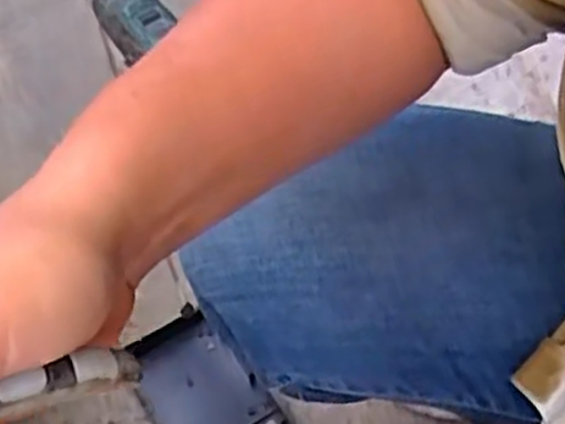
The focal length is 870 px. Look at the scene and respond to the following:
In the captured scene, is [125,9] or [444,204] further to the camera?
[125,9]

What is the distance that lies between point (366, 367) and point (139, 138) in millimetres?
256

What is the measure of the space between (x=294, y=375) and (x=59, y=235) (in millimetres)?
289

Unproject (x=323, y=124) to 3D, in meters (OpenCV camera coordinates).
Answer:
(0.016, -0.033, 0.326)

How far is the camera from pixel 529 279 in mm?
453

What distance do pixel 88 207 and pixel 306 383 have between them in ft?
0.924

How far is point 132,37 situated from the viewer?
739 mm

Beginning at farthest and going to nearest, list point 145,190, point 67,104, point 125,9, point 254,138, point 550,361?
point 67,104 → point 125,9 → point 550,361 → point 254,138 → point 145,190

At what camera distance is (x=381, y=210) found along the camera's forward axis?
446 millimetres

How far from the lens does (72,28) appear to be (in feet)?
3.301

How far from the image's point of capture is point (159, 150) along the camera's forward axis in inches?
9.82

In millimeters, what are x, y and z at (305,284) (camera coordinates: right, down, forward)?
(12, 37, 445)

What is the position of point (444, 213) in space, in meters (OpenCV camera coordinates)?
(0.084, 0.001, 0.452)

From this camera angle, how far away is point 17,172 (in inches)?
35.68

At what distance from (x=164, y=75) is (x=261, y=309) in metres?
0.214

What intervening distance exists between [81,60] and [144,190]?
78.5cm

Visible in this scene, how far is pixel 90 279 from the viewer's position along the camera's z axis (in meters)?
0.209

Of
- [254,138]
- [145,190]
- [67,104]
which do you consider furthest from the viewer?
[67,104]

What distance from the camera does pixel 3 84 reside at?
948mm

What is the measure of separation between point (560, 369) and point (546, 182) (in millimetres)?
98

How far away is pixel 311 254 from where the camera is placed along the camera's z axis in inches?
17.37

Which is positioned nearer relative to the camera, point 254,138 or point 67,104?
point 254,138
